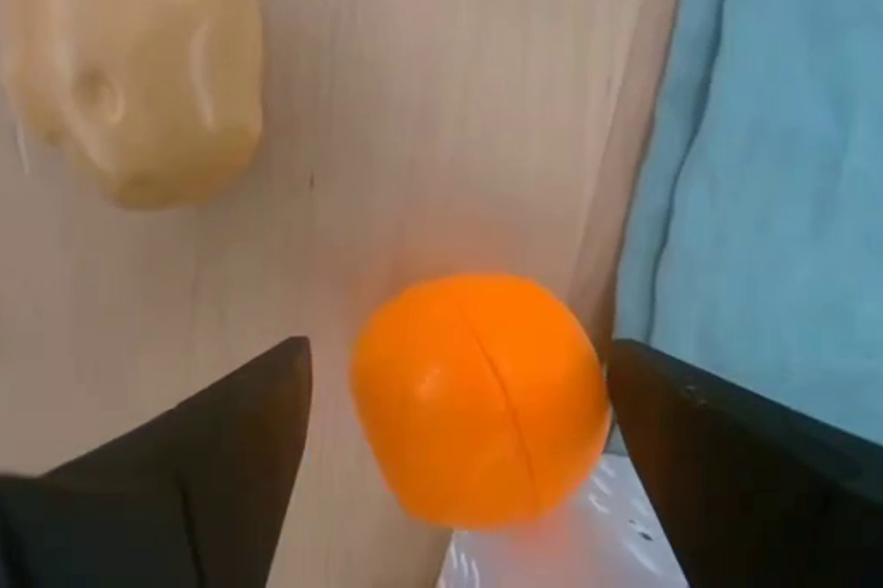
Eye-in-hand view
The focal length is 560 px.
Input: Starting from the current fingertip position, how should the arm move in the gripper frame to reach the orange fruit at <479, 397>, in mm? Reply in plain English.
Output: 5 millimeters to the right, 1 millimeter down and 7 millimeters back, gripper frame.
